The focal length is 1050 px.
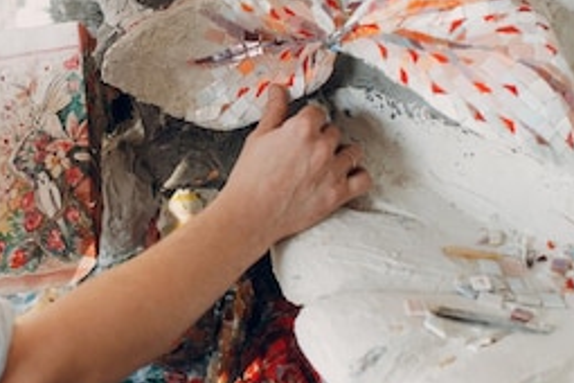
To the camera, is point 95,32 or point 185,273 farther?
point 95,32

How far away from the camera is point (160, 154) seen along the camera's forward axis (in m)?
1.23

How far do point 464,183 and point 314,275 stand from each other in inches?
8.2

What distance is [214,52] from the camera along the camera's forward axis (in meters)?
1.11

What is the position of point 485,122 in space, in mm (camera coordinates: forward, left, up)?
(972, -174, 63)

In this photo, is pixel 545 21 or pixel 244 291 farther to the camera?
pixel 244 291

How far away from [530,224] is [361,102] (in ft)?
0.72

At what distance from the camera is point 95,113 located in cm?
115

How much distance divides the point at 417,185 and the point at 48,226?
1.27 ft

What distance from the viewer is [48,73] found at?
3.71 feet

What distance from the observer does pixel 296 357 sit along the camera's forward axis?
118 cm

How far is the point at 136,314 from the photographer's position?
2.97 ft

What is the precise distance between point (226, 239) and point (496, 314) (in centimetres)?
25

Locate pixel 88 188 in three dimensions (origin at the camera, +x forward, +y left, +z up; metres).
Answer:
(1.10, 0.21, 0.00)

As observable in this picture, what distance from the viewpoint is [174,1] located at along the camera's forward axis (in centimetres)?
114

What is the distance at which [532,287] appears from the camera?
1.03 meters

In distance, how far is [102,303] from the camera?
896 millimetres

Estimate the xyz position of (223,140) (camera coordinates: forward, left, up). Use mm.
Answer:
(1235, 74, 59)

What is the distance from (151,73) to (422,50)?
289mm

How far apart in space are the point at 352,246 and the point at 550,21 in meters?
0.27
